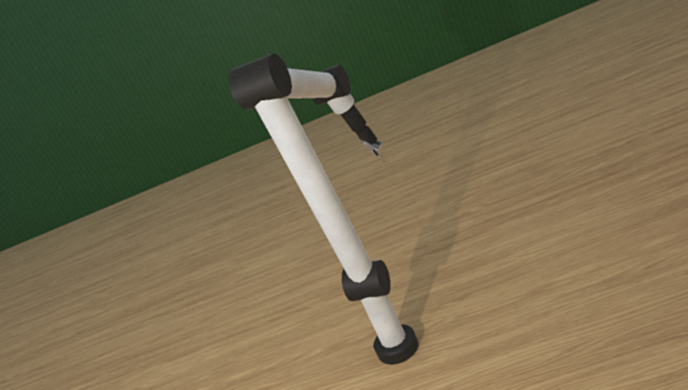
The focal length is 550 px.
Need to know the nearer one: the spot at 506,75 or the spot at 391,352.

The spot at 391,352

How far away does the spot at 335,296 sit from the point where this was shot in inches? A rough figure will do.

61 inches

If you measured from the camera, would the spot at 365,296 or the spot at 311,353 be closer?

The spot at 365,296

Roughly how far is the spot at 365,296 from the spot at 470,372 in the actual scene in inches? A rough figure will do.

10 inches

